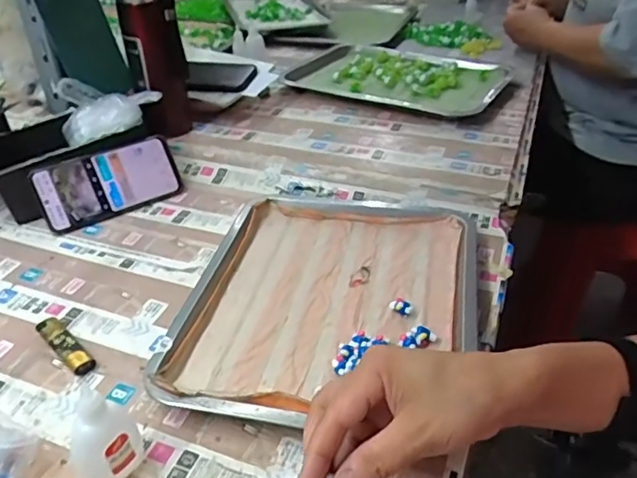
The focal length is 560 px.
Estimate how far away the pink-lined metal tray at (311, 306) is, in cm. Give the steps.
Opposite edges: (168, 329), (476, 329)
Actual span across the line of sight ≈ 29.9 cm
Span in pixels = 476 − 168 = 308 px
Depth = focal length × actual span / span in pixels = 560 × 29.9 / 308 = 54.4 cm
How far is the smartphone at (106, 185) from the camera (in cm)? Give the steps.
Opposite edges: (40, 205), (174, 160)
Actual span across the line of sight ≈ 16.9 cm
Span in pixels = √((174 − 40)² + (205 − 160)²) = 141 px
Depth = focal length × actual span / span in pixels = 560 × 16.9 / 141 = 67.1 cm
